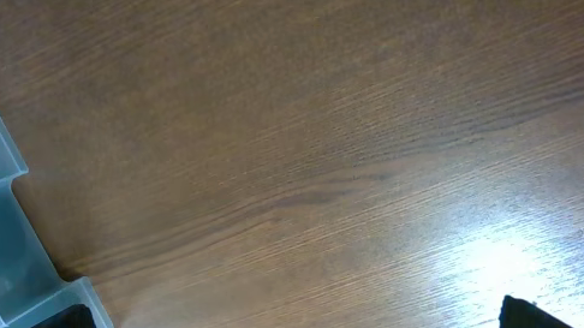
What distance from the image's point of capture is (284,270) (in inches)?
12.98

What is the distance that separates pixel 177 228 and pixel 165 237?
1.3 cm

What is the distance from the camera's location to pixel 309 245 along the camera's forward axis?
326mm

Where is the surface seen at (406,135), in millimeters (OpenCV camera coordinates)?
(90, -22, 311)

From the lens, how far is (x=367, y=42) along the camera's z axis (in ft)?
0.992

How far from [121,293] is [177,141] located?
148 mm

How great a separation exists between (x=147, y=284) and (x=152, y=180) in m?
0.094

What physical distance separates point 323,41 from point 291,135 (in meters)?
0.076

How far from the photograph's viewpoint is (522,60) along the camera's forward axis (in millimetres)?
301

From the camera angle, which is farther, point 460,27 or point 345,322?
point 345,322

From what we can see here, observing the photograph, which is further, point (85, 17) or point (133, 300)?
point (133, 300)

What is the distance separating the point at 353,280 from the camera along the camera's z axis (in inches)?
12.95

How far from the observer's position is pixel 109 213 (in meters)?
0.328

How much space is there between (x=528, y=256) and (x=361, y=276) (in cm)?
13.7

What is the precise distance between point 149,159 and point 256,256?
121 mm

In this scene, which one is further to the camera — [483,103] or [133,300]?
[133,300]

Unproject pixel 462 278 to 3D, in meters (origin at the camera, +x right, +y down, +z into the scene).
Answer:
(0.142, 0.096, 0.325)

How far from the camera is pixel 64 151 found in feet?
1.055

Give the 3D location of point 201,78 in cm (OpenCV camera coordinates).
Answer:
(-7.2, -6.7, 31.0)

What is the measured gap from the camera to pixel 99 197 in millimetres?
326

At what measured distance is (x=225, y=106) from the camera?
312 millimetres
